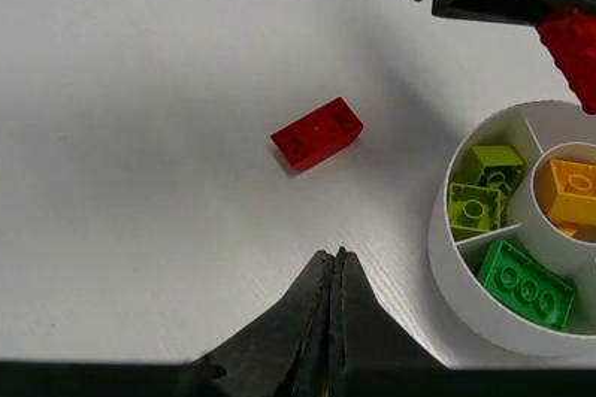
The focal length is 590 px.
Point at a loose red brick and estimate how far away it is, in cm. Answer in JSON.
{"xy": [315, 133], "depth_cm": 43.5}
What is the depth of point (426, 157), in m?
0.454
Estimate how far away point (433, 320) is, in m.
0.402
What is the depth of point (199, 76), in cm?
47.4
